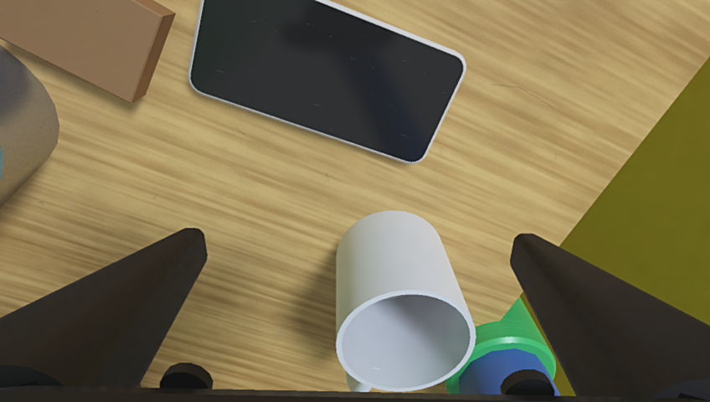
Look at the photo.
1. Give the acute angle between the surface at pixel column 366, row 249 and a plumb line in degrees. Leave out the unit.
0
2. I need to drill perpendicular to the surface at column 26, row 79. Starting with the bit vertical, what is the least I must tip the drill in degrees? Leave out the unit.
90
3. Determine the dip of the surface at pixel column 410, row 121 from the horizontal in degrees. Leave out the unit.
0
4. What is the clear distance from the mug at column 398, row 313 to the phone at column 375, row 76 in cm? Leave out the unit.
3.7
